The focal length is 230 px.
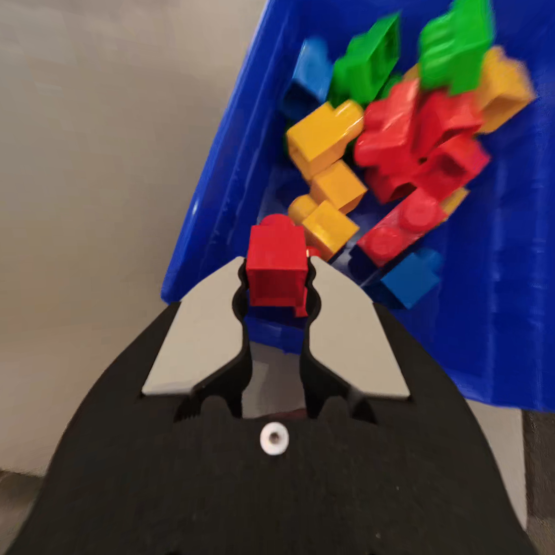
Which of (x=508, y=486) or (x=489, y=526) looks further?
(x=508, y=486)

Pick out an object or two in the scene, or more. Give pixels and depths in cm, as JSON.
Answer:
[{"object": "red single-stud block", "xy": [276, 264], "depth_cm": 11.7}, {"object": "blue bin", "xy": [216, 186], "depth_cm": 13.7}]

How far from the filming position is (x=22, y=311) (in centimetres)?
20.7

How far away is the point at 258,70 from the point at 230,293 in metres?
0.159

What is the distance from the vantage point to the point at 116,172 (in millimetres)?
238

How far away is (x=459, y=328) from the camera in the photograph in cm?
18.5

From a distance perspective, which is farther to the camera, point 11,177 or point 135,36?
point 135,36

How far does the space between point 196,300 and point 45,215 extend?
0.244 m

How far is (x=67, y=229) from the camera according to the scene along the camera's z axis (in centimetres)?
22.4

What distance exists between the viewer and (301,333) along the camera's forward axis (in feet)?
0.526

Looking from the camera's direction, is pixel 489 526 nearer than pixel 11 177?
Yes

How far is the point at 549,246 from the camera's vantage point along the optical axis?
0.468 feet

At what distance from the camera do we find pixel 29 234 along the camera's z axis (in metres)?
0.222

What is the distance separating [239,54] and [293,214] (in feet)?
0.751

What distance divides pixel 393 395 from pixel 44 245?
302 millimetres

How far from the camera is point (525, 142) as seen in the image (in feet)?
0.571

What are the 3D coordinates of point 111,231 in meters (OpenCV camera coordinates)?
(-0.160, -0.044, 0.225)

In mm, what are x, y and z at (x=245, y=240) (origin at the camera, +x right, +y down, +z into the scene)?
(-28, -33, 207)
